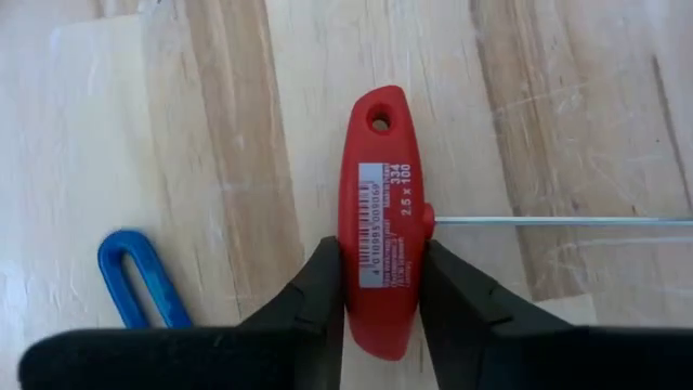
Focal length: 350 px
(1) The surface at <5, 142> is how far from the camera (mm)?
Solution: 102
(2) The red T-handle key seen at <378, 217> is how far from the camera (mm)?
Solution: 86
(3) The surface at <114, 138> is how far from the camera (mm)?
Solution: 102
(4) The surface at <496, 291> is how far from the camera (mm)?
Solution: 71
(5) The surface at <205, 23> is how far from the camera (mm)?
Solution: 103
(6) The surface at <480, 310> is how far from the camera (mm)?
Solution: 64
